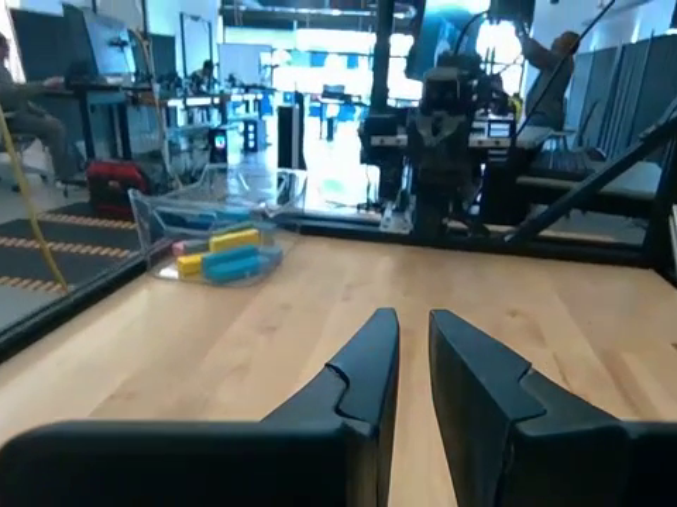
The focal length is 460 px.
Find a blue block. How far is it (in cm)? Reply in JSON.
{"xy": [230, 272], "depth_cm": 57.0}
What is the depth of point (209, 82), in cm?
424.0
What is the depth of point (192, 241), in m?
0.611
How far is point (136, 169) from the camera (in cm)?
355.4
